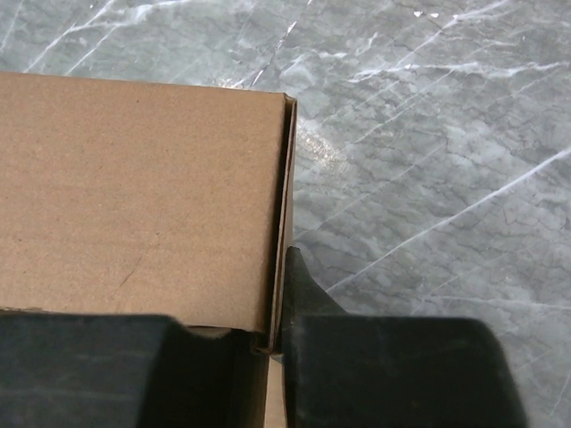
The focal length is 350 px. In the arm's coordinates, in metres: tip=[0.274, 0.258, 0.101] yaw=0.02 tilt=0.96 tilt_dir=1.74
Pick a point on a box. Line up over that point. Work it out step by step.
Box: at (145, 192)
Spot straight below the gripper: (279, 255)
Error right in the image ≈ -0.010 m
Error up in the image ≈ 0.018 m
Image right, in the arm's axes = (cos(yaw), sin(yaw)) = (cos(0.02), sin(0.02)) = (1.000, 0.020)
Image up, in the arm's axes = (-sin(yaw), cos(yaw)) = (-0.020, 1.000)
Move = error right × image right + error up × image up = -0.010 × (1.000, 0.020) + 0.018 × (-0.020, 1.000) = (-0.010, 0.018) m
Goal = tip + move = (0.274, 0.258) + (-0.010, 0.018) = (0.264, 0.276) m
Length of the move = √((-0.010)² + 0.018²) = 0.021 m
Lined up already (within 0.02 m)? 0.021 ≥ 0.02, so no
